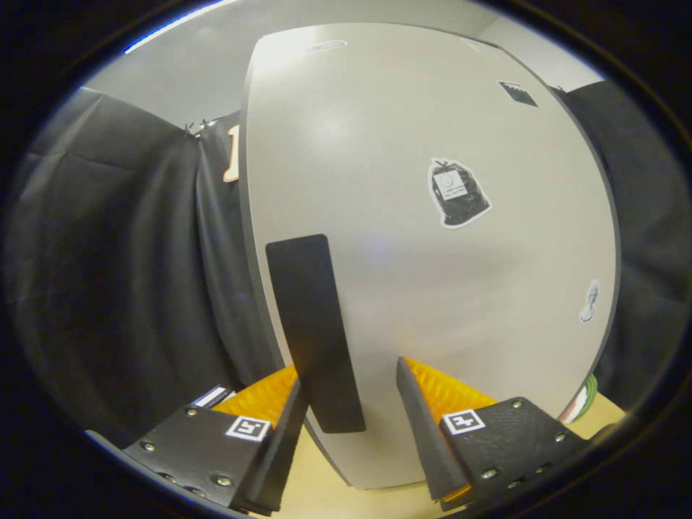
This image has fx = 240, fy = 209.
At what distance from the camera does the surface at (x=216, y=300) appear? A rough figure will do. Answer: 62 cm
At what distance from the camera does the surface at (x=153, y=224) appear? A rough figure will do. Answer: 50 cm
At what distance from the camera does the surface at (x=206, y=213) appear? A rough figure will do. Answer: 61 cm
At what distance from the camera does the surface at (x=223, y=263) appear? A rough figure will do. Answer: 62 cm
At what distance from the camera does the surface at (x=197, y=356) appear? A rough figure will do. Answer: 57 cm
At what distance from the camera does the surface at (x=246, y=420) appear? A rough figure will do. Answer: 6 cm
